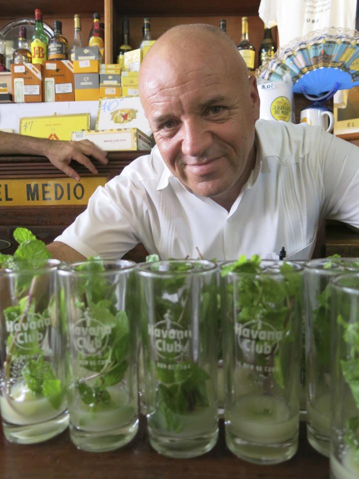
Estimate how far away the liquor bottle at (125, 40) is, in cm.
224.0
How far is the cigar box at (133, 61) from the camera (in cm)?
207.0
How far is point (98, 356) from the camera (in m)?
0.43
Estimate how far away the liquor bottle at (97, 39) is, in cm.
220.3
